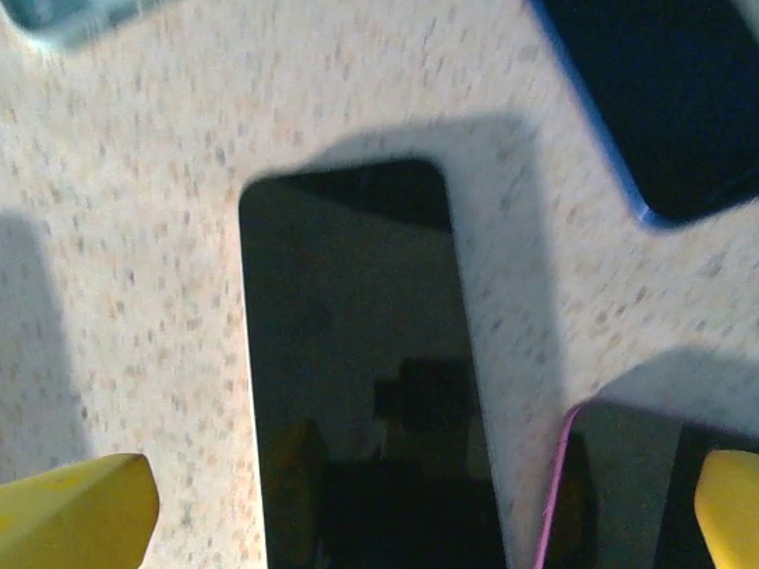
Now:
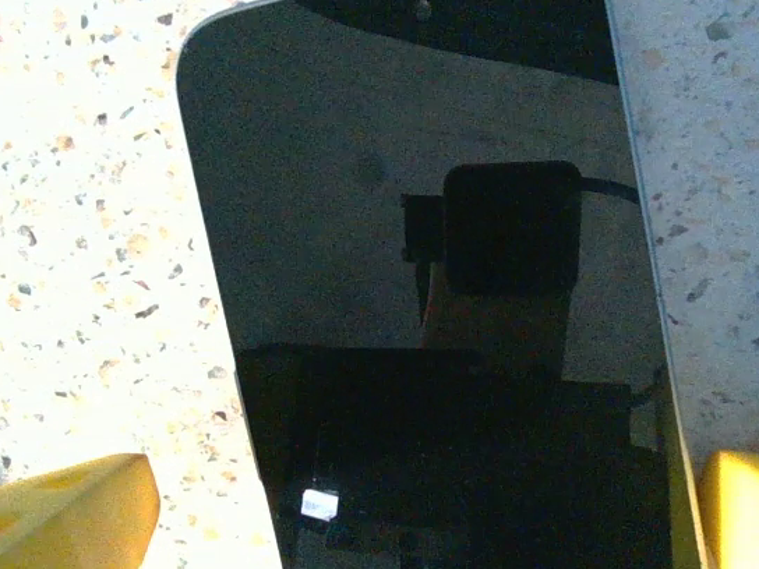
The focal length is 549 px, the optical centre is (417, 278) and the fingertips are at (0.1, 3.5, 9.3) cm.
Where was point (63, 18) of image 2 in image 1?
[175, 167]
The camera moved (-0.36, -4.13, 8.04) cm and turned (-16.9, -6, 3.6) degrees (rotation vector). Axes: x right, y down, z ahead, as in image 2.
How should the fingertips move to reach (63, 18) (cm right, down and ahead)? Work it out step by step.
Match in image 1: (175, 167)
Lens distortion: small
Corrected for the turn = (175, 167) rotated by (16.9, 6, -3.6) degrees = (208, 7)
Disparity in x = 208 − 63 = 145 px
Pixels from centre = 208 − 417 = -209 px
Depth = (focal length × move right − pixels from centre × move ahead) ÷ disparity = (549 × (-0.36) − (-209) × 8.04) ÷ 145 = (-197.64 − (-1680.36)) ÷ 145 = 1482.72 ÷ 145 = 10.2 cm
Right of the camera = (x − centre x) × depth ÷ focal length = (63 − 417) × 10.2 ÷ 549 = -6.6 cm
Down from the camera = (y − centre y) × depth ÷ focal length = (18 − 278) × 10.2 ÷ 549 = -4.8 cm
Offset = (right, down, depth) − fingertips = (-6.6, -4.8, 10.2) − (0.1, 3.5, 9.3) = (-6.7, -8.3, 0.9) cm
If I closed now, would that point be between the fingertips? no
